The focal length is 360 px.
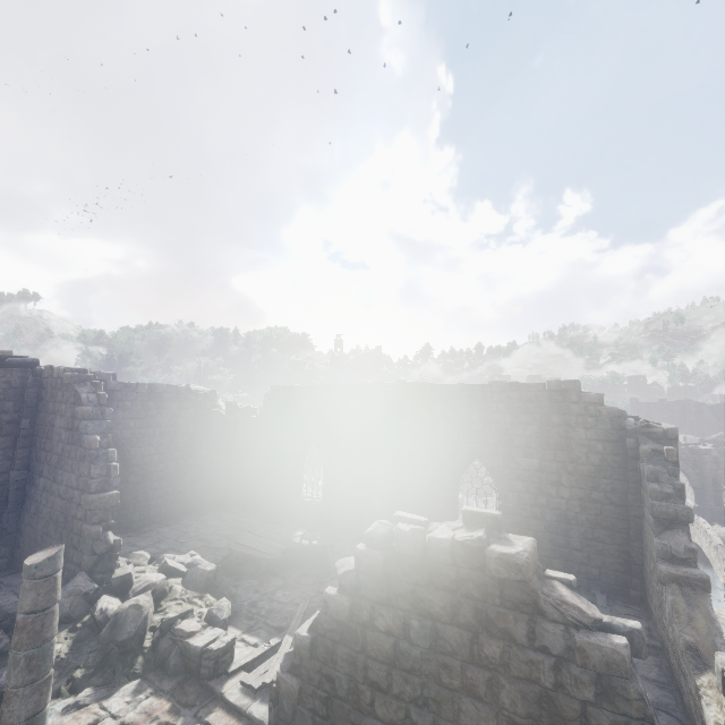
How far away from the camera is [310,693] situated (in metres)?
6.14

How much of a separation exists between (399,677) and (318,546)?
8455 mm

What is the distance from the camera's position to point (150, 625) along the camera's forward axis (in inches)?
347

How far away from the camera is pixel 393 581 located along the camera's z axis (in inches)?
222

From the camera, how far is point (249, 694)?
7137mm

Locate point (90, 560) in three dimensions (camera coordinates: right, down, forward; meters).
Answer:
(-7.53, 5.47, 10.02)

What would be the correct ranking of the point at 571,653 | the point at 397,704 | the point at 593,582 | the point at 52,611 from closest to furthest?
the point at 571,653 → the point at 397,704 → the point at 52,611 → the point at 593,582

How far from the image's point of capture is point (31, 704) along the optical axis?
18.2 ft

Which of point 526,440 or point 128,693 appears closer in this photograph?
point 128,693

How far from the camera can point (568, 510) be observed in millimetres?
12703

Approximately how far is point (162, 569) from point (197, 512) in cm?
874

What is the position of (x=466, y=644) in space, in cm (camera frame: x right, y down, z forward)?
(144, 390, 503)

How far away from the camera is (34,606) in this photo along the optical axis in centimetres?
570

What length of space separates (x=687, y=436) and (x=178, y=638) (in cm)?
6440

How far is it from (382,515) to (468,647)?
10.8m

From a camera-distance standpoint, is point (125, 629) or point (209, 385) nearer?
point (125, 629)

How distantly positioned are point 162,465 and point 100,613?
978 centimetres

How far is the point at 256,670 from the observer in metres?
7.70

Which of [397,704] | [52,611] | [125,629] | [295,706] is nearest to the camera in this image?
[397,704]

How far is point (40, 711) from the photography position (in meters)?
5.65

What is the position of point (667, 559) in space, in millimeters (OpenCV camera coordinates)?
(7126, 4587, 8461)

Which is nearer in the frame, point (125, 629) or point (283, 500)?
point (125, 629)

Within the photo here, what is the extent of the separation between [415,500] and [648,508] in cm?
815
